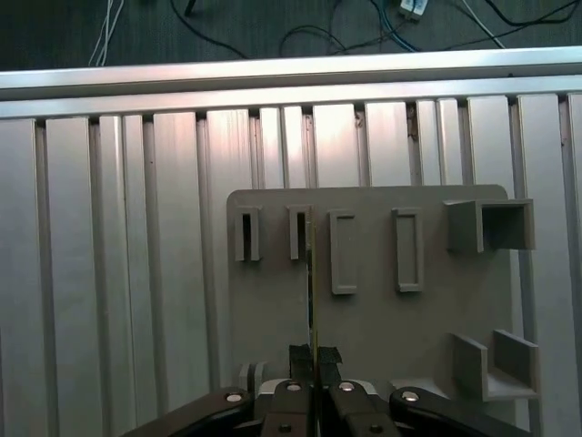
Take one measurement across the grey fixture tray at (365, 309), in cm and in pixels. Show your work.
True span: about 20.5 cm
Opposite edges: (230, 299), (510, 293)
Span in the image = sqrt((510 - 230)^2 + (299 - 293)^2) = 280 px
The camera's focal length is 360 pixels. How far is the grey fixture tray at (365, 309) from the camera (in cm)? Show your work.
Depth = focal length * true span / span in the image = 360 * 20.5 / 280 = 26.4 cm
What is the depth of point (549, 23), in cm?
115.1
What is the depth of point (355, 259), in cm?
25.2
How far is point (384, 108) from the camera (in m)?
0.272
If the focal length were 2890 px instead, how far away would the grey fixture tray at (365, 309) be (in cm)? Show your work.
Depth = focal length * true span / span in the image = 2890 * 20.5 / 280 = 211.6 cm
